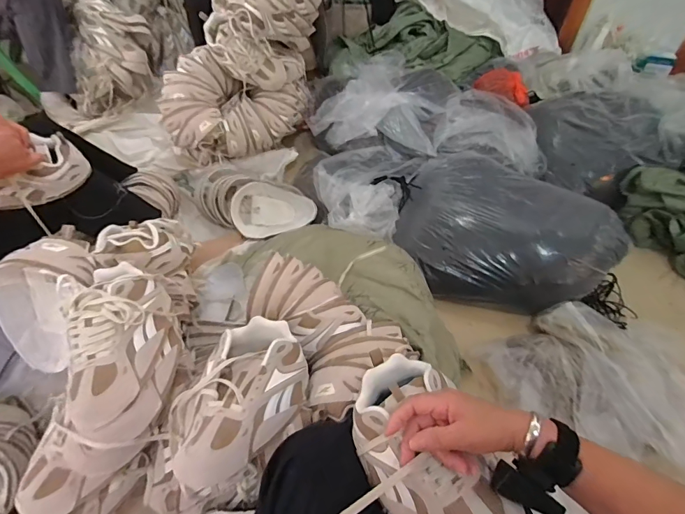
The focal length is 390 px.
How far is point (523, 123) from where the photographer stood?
1.23 metres

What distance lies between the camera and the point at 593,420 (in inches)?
31.14

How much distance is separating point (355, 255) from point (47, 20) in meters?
1.27

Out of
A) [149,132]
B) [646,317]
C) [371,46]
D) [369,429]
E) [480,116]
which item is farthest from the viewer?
[371,46]

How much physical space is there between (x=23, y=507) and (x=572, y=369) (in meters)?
0.99

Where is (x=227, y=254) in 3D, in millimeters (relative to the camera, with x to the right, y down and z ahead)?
(-299, -6, 1059)

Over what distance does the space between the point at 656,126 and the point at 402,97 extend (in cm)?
75.0

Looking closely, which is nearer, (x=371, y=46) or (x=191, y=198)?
(x=191, y=198)

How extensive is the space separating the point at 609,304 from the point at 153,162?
141.0 centimetres

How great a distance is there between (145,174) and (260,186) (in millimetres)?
313

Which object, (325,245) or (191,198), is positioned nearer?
(325,245)

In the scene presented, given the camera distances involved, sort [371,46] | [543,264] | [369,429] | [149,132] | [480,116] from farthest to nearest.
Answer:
[371,46] > [149,132] > [480,116] > [543,264] > [369,429]

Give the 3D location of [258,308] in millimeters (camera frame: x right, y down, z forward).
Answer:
(-150, 93, 719)

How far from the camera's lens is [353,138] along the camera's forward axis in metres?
1.26

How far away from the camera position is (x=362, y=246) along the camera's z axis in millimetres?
940

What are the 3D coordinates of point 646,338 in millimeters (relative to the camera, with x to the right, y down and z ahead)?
(761, 204, 935)

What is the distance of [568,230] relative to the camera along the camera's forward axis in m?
0.96

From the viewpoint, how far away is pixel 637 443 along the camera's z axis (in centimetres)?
74.8

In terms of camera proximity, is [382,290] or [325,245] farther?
[325,245]

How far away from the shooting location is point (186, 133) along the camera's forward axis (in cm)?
111.5

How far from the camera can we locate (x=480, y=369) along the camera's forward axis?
3.104 feet

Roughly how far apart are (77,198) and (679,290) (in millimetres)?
1552

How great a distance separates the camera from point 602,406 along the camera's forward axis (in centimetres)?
79.5
